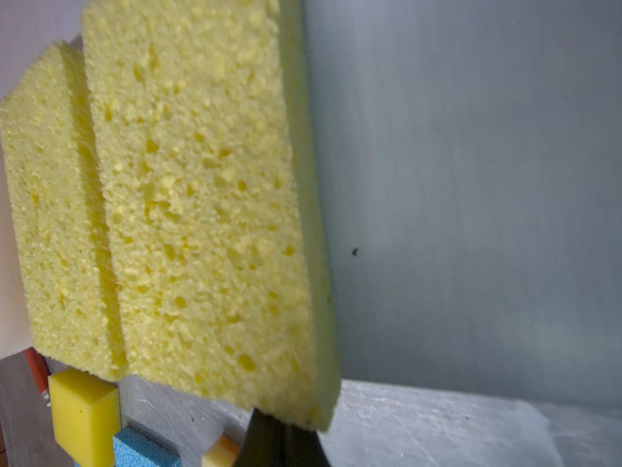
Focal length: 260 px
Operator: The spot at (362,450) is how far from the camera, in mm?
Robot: Maybe 150 millimetres.
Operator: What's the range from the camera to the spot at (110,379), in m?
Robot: 0.10 metres, roughly.
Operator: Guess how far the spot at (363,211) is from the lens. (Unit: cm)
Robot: Looks like 7 centimetres.
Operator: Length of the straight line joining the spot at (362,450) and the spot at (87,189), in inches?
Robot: Roughly 7 inches.
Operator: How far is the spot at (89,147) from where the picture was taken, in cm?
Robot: Roughly 9 centimetres.
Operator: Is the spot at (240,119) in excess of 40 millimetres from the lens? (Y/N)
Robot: Y
